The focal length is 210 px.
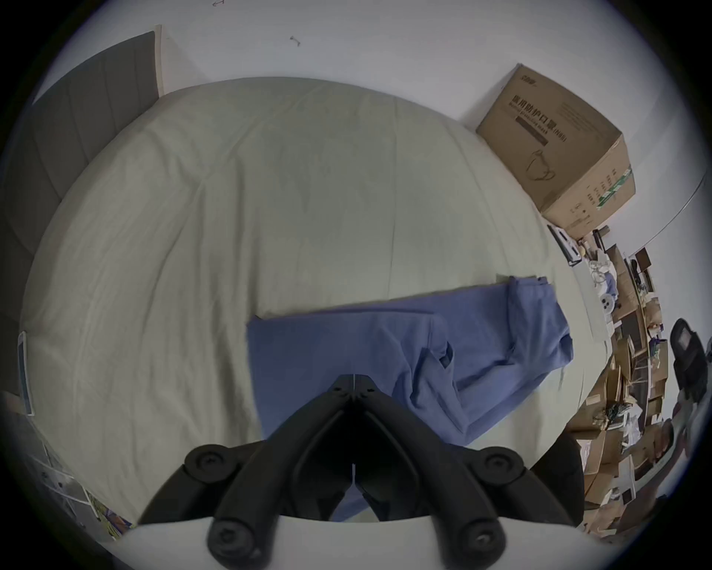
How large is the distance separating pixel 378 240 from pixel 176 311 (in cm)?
22.6

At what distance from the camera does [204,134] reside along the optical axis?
0.842 feet

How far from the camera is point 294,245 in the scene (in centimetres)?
20.7

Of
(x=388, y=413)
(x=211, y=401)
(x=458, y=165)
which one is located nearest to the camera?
(x=388, y=413)

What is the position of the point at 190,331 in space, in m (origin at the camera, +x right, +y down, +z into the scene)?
(-0.145, 0.040, 0.145)

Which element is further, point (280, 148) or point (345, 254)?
point (280, 148)

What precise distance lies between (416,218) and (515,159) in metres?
0.798

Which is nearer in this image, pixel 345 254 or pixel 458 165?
pixel 345 254

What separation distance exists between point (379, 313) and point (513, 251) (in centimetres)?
33.0

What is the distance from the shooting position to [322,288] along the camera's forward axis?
196mm

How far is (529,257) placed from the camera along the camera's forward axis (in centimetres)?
34.9

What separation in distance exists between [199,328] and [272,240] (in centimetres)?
11.1

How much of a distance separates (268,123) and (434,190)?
1.124 ft

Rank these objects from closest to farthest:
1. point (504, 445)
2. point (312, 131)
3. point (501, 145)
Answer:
point (504, 445) → point (312, 131) → point (501, 145)

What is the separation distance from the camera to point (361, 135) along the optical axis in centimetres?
35.3

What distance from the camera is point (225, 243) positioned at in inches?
7.36

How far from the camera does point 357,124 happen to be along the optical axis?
0.376m

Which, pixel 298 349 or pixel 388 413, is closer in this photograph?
pixel 388 413

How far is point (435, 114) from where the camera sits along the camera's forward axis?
64.9 cm

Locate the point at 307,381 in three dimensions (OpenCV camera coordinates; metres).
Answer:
(-0.039, 0.075, 0.152)

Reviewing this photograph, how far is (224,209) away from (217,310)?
12.2 centimetres

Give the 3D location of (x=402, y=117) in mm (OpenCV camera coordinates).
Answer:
(138, -503, 488)

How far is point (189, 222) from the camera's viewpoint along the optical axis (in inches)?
7.26
